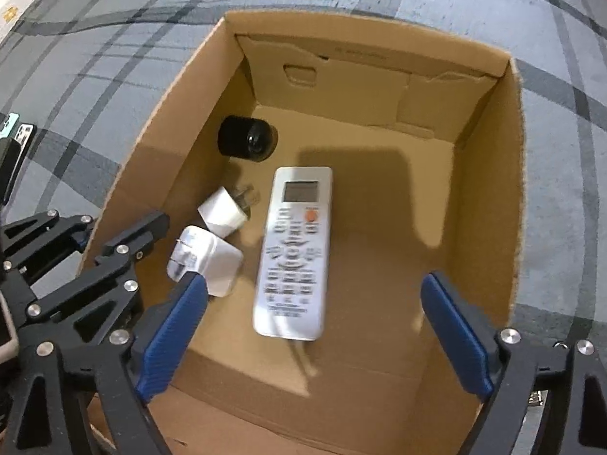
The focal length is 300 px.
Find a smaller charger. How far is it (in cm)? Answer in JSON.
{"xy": [222, 213], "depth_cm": 22.5}
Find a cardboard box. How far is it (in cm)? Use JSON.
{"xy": [516, 196], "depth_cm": 12.3}
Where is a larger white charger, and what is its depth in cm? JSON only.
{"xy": [208, 261], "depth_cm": 19.4}
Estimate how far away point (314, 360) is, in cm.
19.9
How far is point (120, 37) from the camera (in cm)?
38.7
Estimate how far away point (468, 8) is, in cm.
33.8
